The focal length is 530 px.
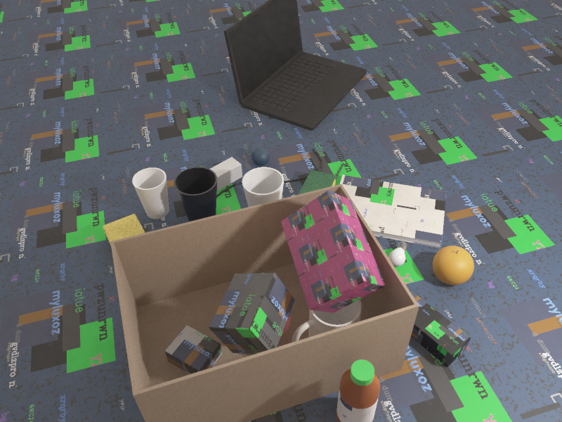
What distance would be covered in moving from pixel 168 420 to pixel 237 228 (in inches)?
12.21

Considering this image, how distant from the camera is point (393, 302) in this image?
2.550 ft

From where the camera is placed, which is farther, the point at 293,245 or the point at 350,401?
the point at 293,245

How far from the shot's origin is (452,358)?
0.817 meters

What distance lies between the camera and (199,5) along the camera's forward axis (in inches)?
70.55

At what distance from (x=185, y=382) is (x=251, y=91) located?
2.909ft

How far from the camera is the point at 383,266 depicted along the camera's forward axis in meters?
0.783

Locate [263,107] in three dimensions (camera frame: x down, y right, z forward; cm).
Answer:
(-26.0, -4.5, 132.8)

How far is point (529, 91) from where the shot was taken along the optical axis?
4.510 ft

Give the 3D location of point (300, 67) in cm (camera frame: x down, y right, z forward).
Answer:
(-39.7, 5.3, 146.2)

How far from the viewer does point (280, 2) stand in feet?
4.500

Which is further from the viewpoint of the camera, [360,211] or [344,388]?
[360,211]

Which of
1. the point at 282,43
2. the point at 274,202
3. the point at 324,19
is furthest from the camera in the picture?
the point at 324,19

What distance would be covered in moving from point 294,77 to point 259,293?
83.4 centimetres

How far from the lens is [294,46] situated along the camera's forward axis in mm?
1482

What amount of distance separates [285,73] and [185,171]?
53.9 centimetres

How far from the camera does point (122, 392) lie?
2.656 feet
